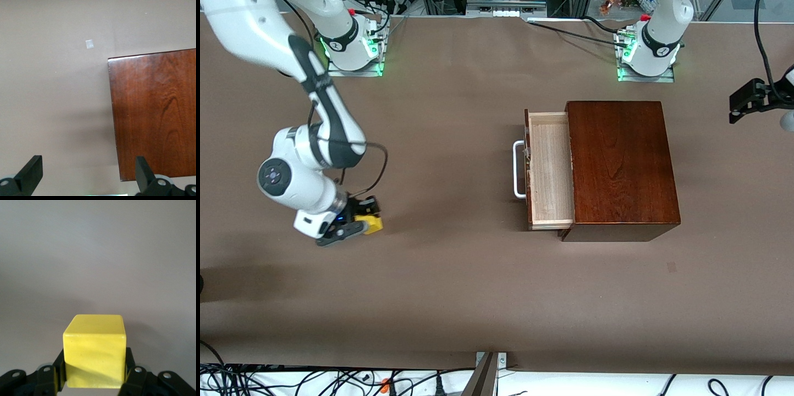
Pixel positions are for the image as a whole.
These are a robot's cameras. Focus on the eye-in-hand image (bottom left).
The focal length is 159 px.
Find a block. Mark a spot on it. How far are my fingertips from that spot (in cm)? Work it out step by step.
Where the fingertips would meet: at (98, 356), depth ≈ 16.4 cm
Block: at (95, 351), depth ≈ 12.0 cm
Ahead = object depth − fingertip depth = 12.0 − 16.4 = -4.4 cm
Right of the fingertips ≈ 0.1 cm
Down from the fingertips ≈ -2.0 cm
Distance = √(ahead² + right² + down²) = √((-4.4)² + 0.1² + (-2.0)²) = 4.8 cm
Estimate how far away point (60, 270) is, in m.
0.250
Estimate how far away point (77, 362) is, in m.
0.122
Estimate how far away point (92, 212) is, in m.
0.233
